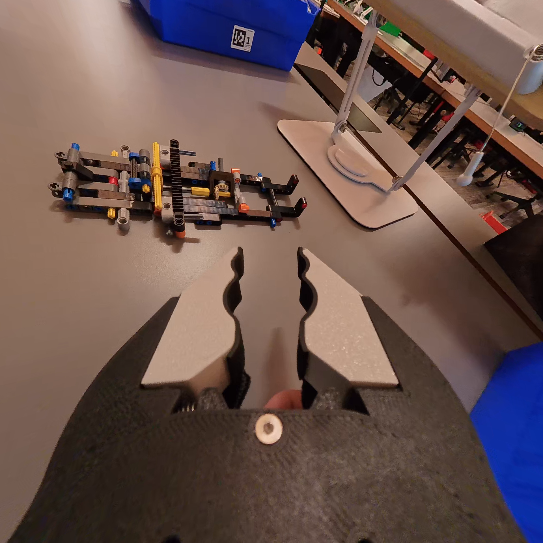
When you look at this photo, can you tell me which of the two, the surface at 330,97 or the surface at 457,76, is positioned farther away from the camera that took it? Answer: The surface at 457,76.
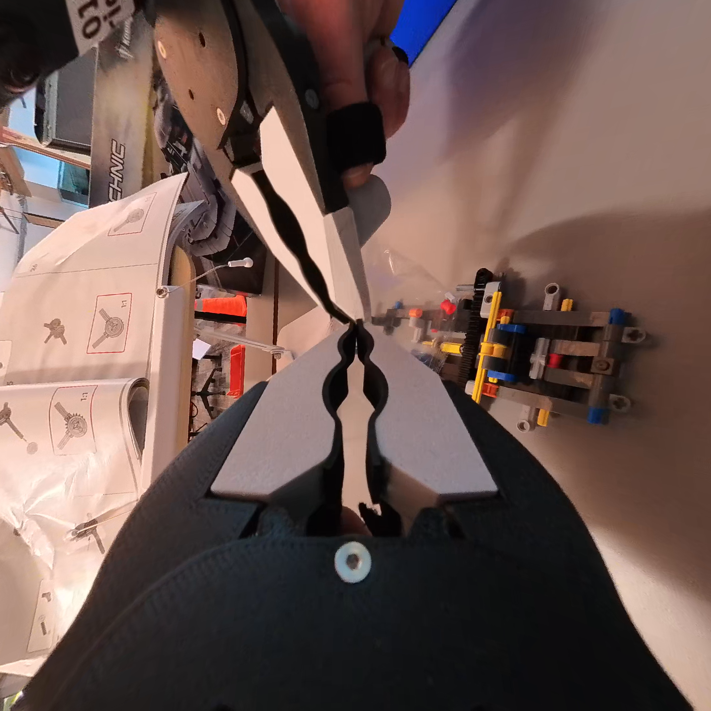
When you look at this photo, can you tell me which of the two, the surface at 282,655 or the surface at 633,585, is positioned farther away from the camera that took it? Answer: The surface at 633,585.
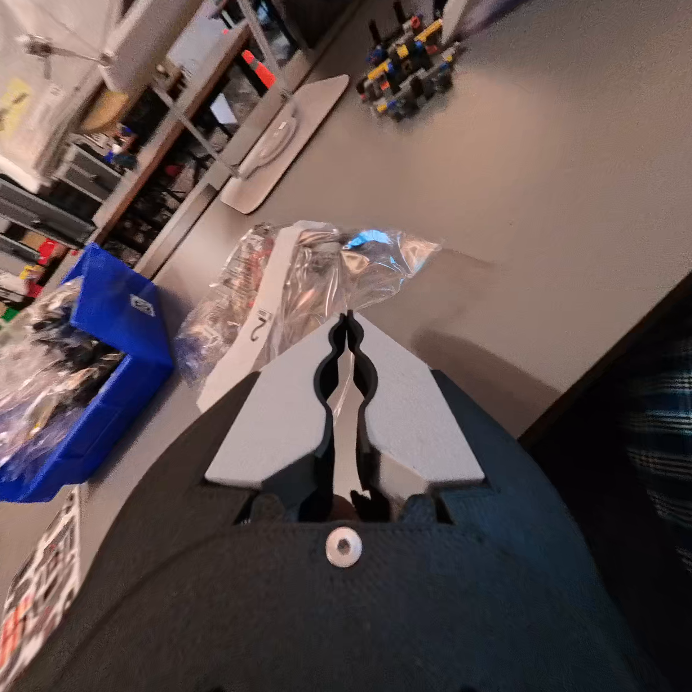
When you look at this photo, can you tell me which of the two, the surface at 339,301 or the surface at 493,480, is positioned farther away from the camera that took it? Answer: The surface at 339,301.
